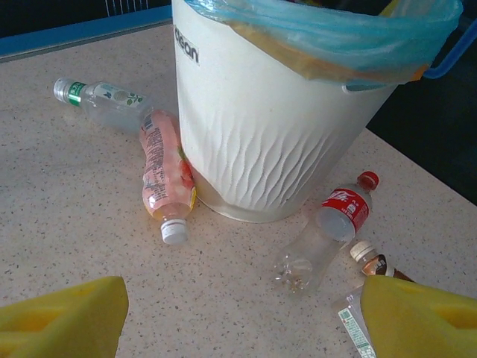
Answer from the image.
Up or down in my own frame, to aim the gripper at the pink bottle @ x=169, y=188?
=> down
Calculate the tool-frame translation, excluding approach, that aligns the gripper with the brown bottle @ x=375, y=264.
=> right 6.9in, down 7.7in
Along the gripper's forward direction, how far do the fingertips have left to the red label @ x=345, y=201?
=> around 11.1in
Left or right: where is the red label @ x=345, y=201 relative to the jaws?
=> right
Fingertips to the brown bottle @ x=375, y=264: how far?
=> around 13.7in
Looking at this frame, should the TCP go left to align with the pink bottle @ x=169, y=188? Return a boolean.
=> true
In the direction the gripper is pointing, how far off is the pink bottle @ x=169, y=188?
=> around 9.9in
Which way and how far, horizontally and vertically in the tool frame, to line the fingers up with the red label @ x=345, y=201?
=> right 5.7in, down 5.1in
